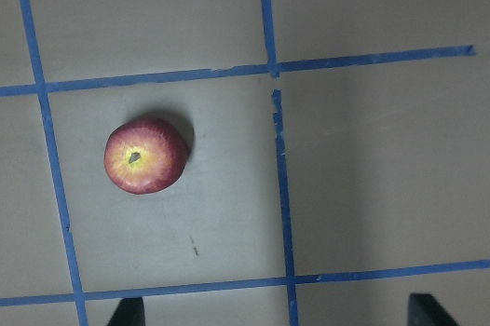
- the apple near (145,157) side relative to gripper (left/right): left
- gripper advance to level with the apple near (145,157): 0.241m
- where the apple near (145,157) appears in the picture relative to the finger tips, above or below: above
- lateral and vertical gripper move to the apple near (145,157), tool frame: 0.101m to the left and 0.023m up
